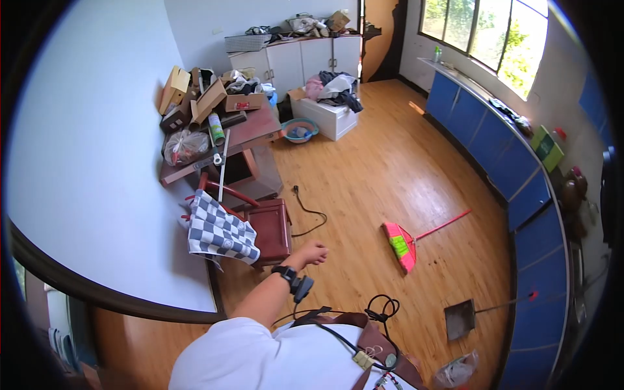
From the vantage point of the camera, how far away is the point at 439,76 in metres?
1.495

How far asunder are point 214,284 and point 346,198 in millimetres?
1158

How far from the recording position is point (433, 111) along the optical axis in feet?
5.838

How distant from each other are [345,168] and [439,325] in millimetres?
1462

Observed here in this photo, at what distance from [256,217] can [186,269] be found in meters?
0.546

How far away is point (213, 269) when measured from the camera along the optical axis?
46.80 inches

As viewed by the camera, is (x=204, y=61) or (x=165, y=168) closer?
(x=165, y=168)

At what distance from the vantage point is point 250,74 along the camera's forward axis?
1618 millimetres

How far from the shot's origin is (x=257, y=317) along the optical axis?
320mm

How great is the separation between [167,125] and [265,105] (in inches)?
27.49

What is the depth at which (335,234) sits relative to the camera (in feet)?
4.562

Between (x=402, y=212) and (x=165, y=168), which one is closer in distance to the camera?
(x=165, y=168)

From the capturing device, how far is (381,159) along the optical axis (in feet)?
5.689

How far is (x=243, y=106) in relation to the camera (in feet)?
3.515

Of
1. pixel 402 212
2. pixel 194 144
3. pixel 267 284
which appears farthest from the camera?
pixel 402 212

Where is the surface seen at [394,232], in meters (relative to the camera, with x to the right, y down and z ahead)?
(0.578, 0.249, 1.312)

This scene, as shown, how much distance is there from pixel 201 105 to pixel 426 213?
5.997 feet

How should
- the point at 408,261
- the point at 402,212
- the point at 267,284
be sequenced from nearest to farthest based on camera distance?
the point at 267,284, the point at 408,261, the point at 402,212

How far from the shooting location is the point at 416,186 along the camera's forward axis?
61.28 inches

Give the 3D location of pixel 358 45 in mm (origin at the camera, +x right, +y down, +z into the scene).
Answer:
(556, -1849, 1868)

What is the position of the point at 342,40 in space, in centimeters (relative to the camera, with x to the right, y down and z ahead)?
(33.1, -171.1, 168.1)

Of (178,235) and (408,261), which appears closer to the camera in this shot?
(178,235)

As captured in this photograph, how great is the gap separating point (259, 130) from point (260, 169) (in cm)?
59.9
